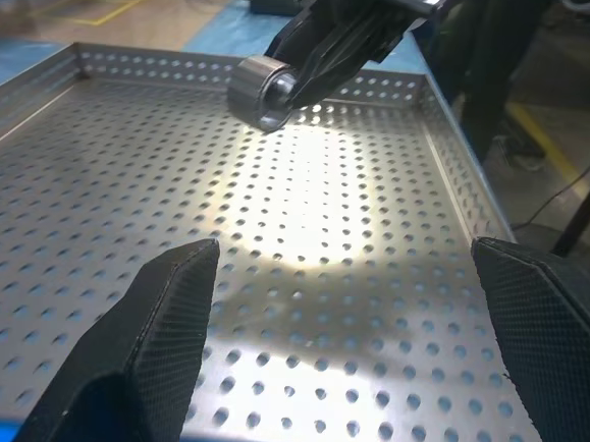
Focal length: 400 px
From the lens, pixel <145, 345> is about 2.5 inches away.
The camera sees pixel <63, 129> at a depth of 14.6 inches.
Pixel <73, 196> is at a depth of 11.6 inches.
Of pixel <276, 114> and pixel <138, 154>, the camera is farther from pixel <138, 154>.
